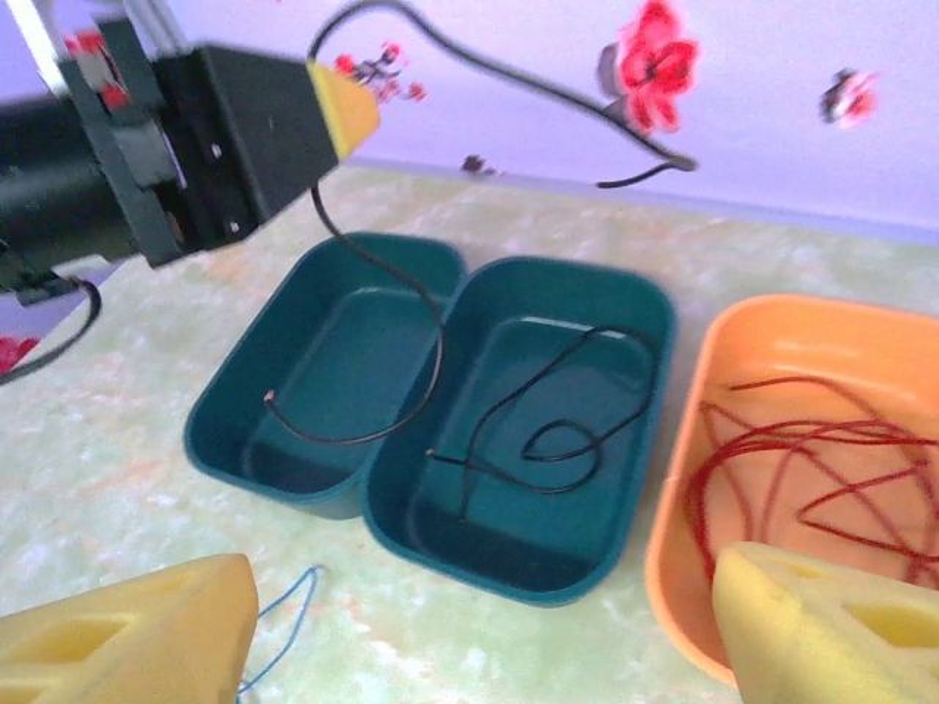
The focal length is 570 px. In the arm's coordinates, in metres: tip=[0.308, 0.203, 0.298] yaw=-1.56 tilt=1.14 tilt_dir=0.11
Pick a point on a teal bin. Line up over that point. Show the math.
Teal bin: at (520, 543)
Where the gripper would land: below the picture
Offset right in the picture ~ -0.032 m
Offset up in the picture ~ 0.114 m
Picture right, in the arm's axes = (cos(yaw), sin(yaw)) = (cos(-1.56), sin(-1.56)) = (0.011, -1.000)
Picture up, in the arm's axes = (-sin(yaw), cos(yaw)) = (1.000, 0.011)
Move = offset right * picture right + offset up * picture up = -0.032 * (0.011, -1.000) + 0.114 * (1.000, 0.011) = (0.114, 0.033) m
New position = tip + move = (0.308, 0.203) + (0.114, 0.033) = (0.422, 0.236) m
Distance to move = sqrt(0.114**2 + 0.033**2) = 0.119 m
Lined up to begin with (within 0.02 m)? 0.119 >= 0.02, so no
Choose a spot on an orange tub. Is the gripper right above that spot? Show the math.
Orange tub: at (878, 352)
Where the gripper would land: below the picture
Offset right in the picture ~ 0.216 m
Offset up in the picture ~ 0.205 m
Picture right, in the arm's axes = (cos(yaw), sin(yaw)) = (cos(-1.56), sin(-1.56)) = (0.011, -1.000)
Picture up, in the arm's axes = (-sin(yaw), cos(yaw)) = (1.000, 0.011)
Move = offset right * picture right + offset up * picture up = 0.216 * (0.011, -1.000) + 0.205 * (1.000, 0.011) = (0.207, -0.214) m
New position = tip + move = (0.308, 0.203) + (0.207, -0.214) = (0.515, -0.011) m
Distance to move = sqrt(0.207**2 + (-0.214)**2) = 0.298 m
Lined up (within 0.02 m)? 0.298 >= 0.02, so no
